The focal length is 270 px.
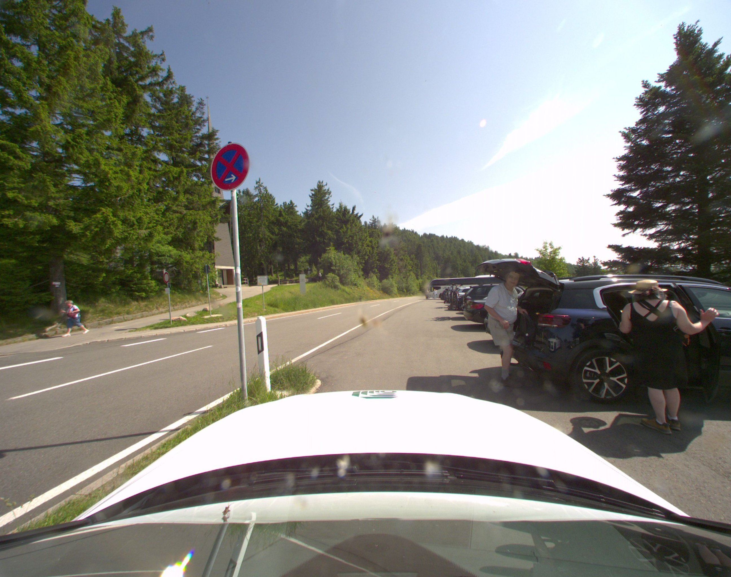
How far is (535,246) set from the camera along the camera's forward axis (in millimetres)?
17865

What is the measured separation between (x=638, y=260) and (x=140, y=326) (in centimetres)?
2366

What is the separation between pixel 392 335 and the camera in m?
8.83

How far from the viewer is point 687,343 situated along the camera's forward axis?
9.77 feet

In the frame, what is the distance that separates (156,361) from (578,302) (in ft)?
28.0

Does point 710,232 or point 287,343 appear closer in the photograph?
point 287,343

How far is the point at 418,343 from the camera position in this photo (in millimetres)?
7481

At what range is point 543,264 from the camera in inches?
694

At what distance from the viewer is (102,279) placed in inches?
623

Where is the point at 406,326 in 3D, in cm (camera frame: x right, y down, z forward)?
(143, 153, 1087)

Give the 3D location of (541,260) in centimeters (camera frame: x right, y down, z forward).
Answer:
(1099, -170, 1762)

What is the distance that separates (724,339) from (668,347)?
1.51 m

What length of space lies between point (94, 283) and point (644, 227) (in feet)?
93.2

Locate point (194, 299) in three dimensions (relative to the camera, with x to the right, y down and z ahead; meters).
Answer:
(-15.02, 1.05, 23.30)

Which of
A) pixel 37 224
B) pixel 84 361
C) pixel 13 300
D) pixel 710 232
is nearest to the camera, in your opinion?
pixel 84 361

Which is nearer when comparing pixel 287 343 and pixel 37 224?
pixel 287 343

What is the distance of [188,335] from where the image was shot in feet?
36.5

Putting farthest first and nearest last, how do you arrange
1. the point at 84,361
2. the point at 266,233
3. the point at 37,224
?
the point at 266,233 > the point at 37,224 > the point at 84,361

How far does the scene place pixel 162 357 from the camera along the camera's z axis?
6665mm

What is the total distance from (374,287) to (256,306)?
45.4 meters

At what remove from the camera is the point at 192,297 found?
76.3 ft

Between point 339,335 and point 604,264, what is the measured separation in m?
12.8
